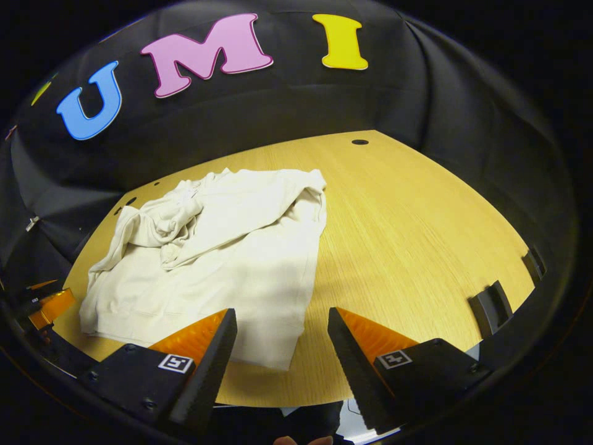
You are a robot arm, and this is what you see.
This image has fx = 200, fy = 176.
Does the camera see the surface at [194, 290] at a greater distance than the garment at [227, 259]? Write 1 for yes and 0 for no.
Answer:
0
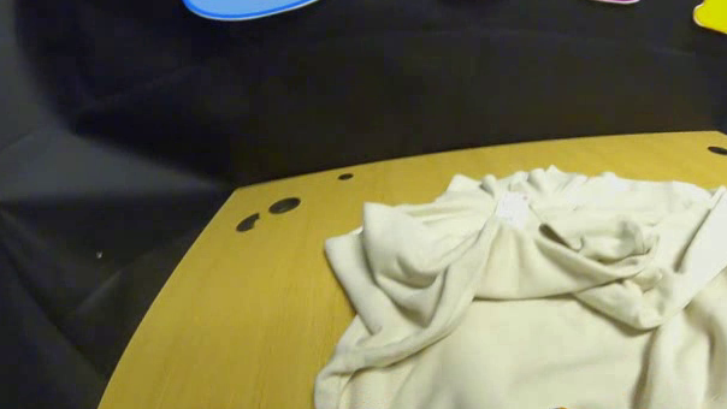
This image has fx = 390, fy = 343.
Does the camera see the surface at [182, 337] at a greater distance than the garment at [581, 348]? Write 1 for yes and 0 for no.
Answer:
1
